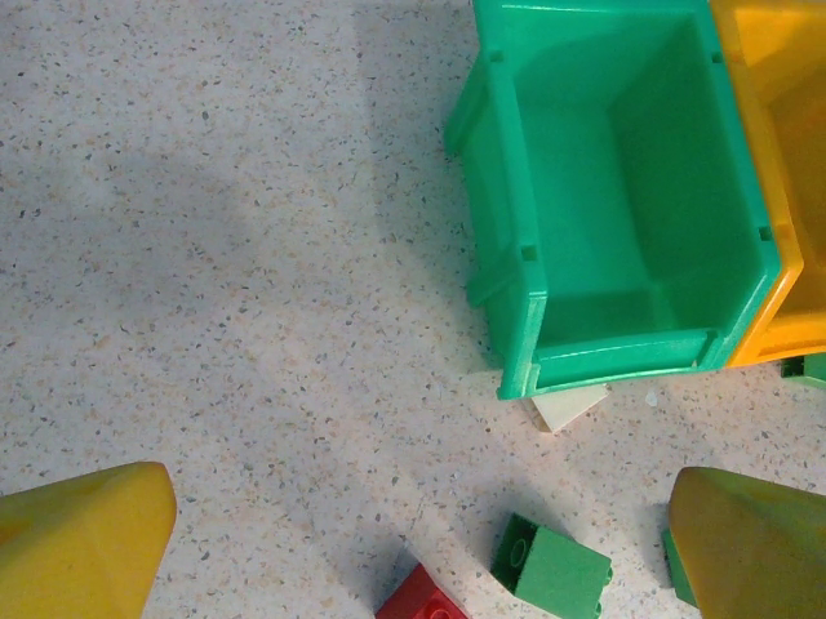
> From which side of the photo should a sideways-moving cover start so that the green lego located at 807,370 stays visible longer than the small green brick located at 549,570, left or right?
(A) left
(B) right
A
> Say the green lego located at 807,370 is blown rightward. Does it drift toward the edge or the middle of the image?
(A) the middle
(B) the edge
B
> If you kept only the pixel columns with index below width / 2, would the small green brick located at 549,570 still be visible?
(A) yes
(B) no
B
